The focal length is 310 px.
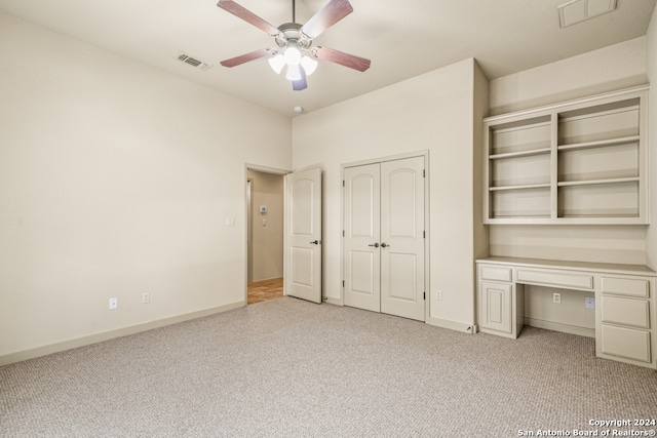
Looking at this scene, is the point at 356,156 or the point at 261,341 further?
the point at 356,156

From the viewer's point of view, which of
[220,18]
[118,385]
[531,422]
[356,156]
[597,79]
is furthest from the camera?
[356,156]

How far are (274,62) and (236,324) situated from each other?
2.94 m

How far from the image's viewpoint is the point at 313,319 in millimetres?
4047

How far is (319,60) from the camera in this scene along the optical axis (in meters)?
3.59

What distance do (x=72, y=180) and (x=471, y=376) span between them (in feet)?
13.4

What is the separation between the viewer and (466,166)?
11.8 ft

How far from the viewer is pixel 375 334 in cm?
347

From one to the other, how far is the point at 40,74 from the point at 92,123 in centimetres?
55

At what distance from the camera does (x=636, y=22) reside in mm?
2873

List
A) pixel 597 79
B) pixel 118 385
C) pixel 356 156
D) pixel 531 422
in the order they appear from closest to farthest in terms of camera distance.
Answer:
pixel 531 422 < pixel 118 385 < pixel 597 79 < pixel 356 156

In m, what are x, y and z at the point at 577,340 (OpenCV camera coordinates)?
(2.62, 1.28, 3.31)

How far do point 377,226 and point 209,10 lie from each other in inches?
119

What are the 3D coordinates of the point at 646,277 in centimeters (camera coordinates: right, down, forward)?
(267, 49, 265)

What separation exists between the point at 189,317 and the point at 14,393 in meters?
1.81

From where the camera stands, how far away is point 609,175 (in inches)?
128

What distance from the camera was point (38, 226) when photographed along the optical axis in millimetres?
2943

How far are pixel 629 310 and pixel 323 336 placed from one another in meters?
2.79

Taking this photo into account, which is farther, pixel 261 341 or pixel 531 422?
pixel 261 341

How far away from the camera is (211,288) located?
14.1ft

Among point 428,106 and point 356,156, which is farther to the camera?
point 356,156

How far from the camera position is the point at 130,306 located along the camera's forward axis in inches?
139

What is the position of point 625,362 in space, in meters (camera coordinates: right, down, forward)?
(2.58, 1.25, 2.72)
